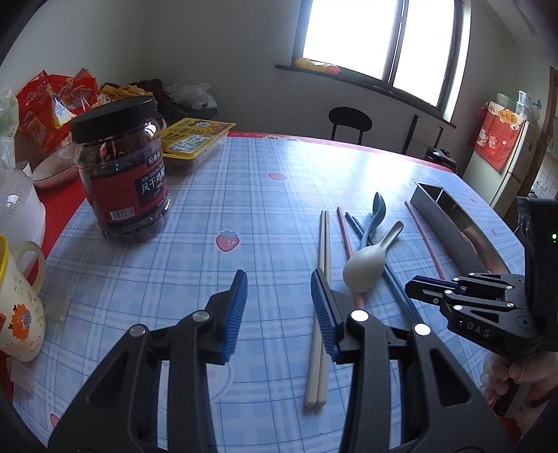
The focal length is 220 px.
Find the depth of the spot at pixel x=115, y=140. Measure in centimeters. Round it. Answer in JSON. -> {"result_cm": 13}
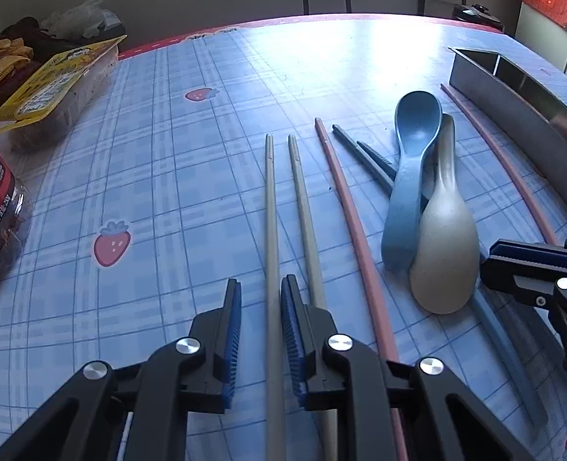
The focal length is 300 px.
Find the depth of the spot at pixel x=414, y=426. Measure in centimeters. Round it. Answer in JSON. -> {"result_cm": 6}
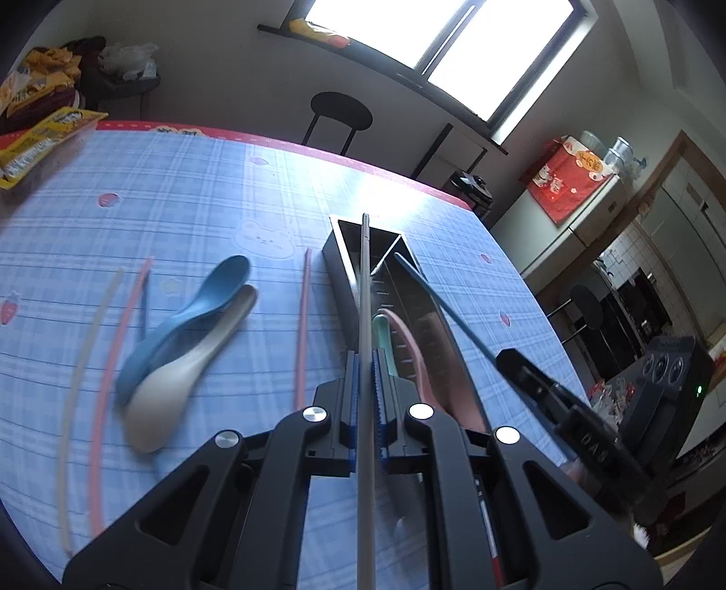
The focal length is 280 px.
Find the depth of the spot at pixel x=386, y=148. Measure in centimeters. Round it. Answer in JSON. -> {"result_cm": 128}
